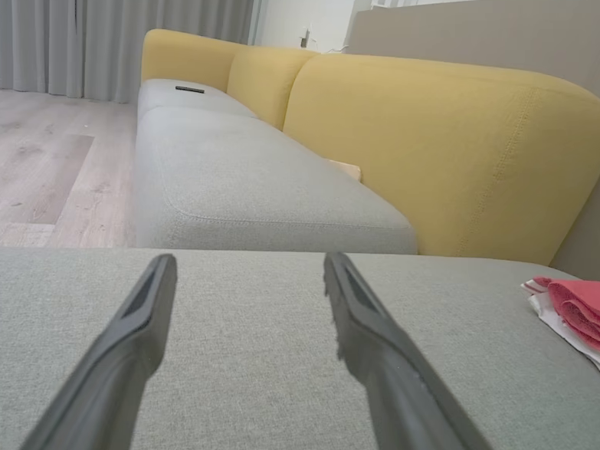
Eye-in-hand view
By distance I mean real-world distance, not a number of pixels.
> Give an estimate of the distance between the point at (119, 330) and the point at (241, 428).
approx. 191 millimetres
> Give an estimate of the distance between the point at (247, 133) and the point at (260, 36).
approx. 2372 millimetres
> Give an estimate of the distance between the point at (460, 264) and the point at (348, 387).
approx. 385 millimetres
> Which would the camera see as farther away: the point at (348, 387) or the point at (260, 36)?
the point at (260, 36)
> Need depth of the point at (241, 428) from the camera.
approx. 231 millimetres
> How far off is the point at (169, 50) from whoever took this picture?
approx. 2560 millimetres
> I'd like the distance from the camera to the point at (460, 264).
approx. 604 millimetres
